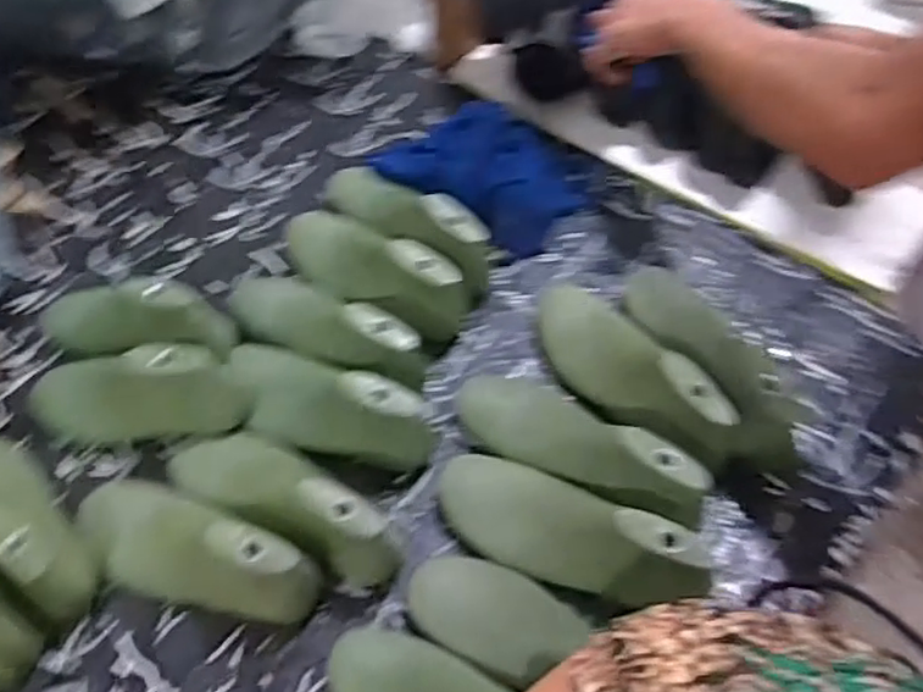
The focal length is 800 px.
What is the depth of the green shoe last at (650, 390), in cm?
66.0
